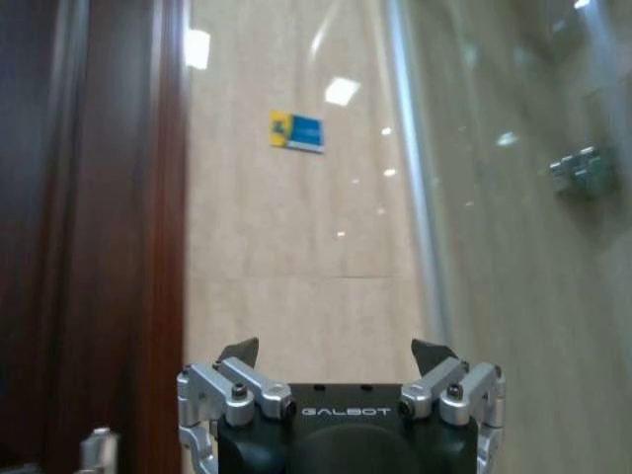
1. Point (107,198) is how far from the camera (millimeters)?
615 mm
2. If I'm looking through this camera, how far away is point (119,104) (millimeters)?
663 mm
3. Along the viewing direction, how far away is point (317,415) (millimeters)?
124 mm
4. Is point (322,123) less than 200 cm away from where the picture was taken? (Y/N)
Y
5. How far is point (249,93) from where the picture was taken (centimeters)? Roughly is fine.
68 cm
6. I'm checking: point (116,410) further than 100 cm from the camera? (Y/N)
N
